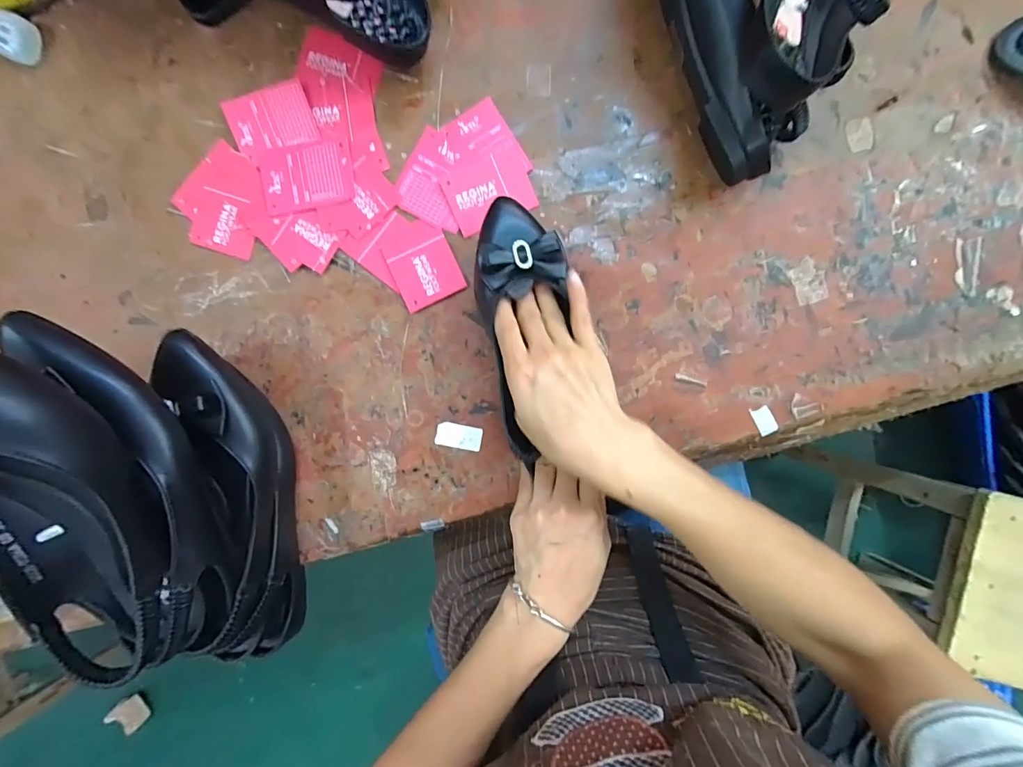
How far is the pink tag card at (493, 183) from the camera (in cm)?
37.7
